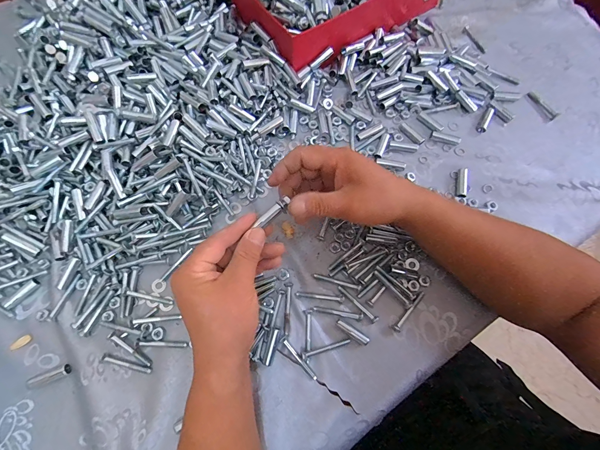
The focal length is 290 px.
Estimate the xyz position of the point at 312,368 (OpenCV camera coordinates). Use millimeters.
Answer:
(14, 157, 320)

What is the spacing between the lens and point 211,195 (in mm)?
381

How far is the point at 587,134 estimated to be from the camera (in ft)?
1.378

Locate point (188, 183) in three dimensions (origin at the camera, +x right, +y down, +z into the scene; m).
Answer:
(-0.140, -0.053, 0.370)

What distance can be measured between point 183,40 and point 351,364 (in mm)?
506

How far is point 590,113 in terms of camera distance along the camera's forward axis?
1.425ft

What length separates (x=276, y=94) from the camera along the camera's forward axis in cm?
42.5

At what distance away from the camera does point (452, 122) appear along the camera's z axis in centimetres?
42.9

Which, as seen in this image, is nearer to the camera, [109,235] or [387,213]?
[387,213]

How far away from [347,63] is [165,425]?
51.9 centimetres

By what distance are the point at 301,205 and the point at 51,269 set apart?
32.0cm

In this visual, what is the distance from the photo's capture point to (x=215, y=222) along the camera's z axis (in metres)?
0.376

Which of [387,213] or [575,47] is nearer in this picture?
[387,213]

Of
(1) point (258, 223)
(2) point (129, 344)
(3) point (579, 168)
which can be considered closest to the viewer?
(1) point (258, 223)

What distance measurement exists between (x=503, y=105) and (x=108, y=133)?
0.552 meters

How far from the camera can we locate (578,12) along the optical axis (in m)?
0.502

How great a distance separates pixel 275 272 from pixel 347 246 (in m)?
0.095

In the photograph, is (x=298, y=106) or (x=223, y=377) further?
(x=298, y=106)

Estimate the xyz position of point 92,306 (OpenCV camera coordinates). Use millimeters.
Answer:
(-239, 94, 339)

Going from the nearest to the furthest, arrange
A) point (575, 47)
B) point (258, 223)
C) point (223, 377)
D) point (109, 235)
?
point (223, 377) < point (258, 223) < point (109, 235) < point (575, 47)

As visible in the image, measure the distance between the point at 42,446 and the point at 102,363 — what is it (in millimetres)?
90

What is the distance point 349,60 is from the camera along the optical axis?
0.445 meters

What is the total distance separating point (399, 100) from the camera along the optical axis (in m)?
0.429
